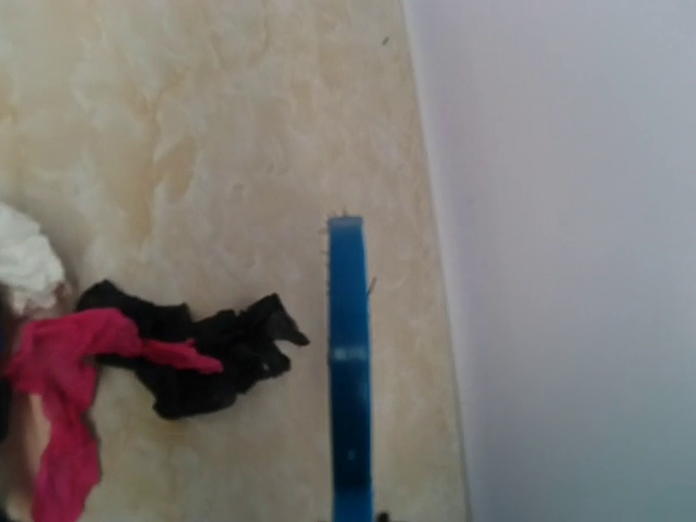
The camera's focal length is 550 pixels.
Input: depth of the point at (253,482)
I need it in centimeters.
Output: 21.9
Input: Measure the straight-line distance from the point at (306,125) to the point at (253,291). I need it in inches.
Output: 3.7
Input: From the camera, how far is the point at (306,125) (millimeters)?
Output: 276
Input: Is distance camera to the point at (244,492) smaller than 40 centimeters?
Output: Yes
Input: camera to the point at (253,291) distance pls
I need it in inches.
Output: 9.2
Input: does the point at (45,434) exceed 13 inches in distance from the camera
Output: No
